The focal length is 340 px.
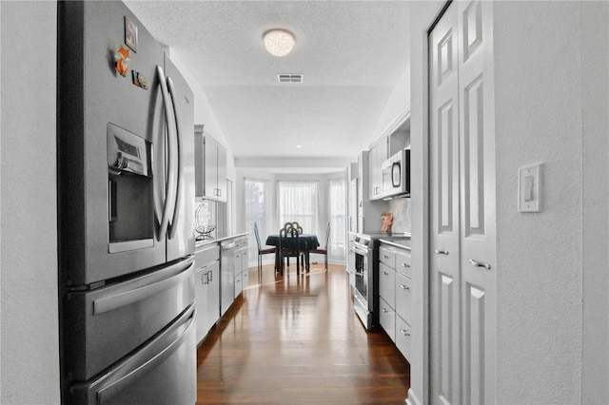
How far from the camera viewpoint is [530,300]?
878 mm

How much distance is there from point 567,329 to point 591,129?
441 millimetres

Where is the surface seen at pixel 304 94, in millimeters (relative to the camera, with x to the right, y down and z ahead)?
(-7, -1519, 4734)

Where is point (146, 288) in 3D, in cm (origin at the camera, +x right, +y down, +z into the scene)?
(-54, 29, 115)

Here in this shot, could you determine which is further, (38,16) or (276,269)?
(276,269)

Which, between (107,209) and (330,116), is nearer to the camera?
(107,209)

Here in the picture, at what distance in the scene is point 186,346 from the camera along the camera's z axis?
1.49 metres

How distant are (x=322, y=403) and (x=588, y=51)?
1986 millimetres

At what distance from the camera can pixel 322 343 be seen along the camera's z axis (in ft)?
9.33

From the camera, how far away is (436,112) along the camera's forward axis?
1678 millimetres

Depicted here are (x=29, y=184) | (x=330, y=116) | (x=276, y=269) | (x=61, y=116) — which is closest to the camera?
(x=29, y=184)

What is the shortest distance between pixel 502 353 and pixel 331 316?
9.14 feet

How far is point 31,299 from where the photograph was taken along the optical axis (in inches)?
30.7

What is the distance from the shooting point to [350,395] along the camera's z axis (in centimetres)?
202

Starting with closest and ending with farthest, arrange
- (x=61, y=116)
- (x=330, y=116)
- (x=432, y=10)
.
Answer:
(x=61, y=116)
(x=432, y=10)
(x=330, y=116)

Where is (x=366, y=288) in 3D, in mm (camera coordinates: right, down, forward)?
(616, 851, 3328)

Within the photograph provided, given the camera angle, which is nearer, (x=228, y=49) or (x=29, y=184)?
(x=29, y=184)

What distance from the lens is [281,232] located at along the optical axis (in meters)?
6.45

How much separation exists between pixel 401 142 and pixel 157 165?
2975 mm

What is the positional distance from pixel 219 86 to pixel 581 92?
14.3ft

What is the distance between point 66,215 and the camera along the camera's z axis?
3.01 ft

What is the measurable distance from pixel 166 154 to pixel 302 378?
67.6 inches

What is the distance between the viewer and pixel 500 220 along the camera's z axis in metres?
1.02
